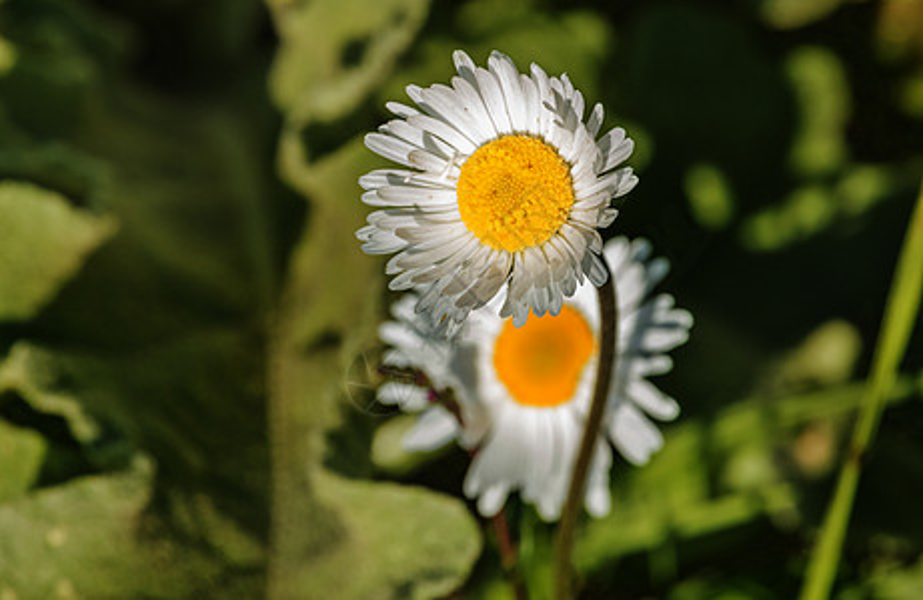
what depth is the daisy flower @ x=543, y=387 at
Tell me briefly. The daisy flower @ x=543, y=387 sits about 129 mm away.
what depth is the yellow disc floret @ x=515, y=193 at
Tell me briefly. The yellow disc floret @ x=515, y=193 sits about 101 mm away.
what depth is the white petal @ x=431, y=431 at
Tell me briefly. The white petal @ x=431, y=431 sits about 130 mm away.
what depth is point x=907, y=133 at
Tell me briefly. Point x=907, y=133 sits about 173 mm away.
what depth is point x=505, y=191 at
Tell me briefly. Point x=505, y=191 sits about 102 mm away.
